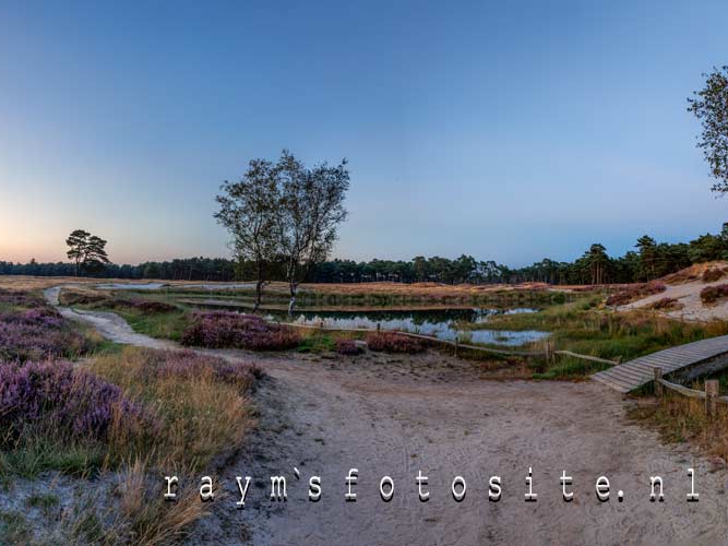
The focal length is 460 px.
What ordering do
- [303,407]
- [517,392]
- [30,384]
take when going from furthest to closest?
[517,392] > [303,407] > [30,384]

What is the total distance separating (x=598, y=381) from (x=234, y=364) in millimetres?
11317

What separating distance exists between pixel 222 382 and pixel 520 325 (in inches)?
984

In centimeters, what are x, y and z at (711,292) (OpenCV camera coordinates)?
(2704, 153, 3187)

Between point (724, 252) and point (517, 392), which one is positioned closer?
point (517, 392)

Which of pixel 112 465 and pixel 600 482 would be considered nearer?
pixel 112 465

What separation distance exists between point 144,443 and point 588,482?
6773 mm

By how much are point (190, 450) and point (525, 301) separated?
62611 millimetres

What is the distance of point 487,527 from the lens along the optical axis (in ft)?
20.2

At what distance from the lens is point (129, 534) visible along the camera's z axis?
15.2 feet

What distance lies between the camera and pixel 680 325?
2041cm

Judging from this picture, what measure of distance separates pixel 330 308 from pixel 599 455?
1853 inches

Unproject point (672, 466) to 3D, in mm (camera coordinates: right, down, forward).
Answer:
(5292, 3337, 7103)

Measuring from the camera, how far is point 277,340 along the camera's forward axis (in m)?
21.3

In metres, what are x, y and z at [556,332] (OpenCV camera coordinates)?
(11.25, 3.50, 25.21)

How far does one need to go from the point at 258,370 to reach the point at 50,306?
2716 cm

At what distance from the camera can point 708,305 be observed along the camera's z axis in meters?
31.2

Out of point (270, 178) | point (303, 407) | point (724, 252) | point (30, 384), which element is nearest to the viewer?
point (30, 384)

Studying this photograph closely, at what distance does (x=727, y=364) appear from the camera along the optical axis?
12.5 meters

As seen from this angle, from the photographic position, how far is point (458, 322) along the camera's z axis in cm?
3619

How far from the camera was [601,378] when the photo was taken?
13.6m

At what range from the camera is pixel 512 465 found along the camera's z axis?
817cm

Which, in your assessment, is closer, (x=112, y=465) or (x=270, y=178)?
(x=112, y=465)
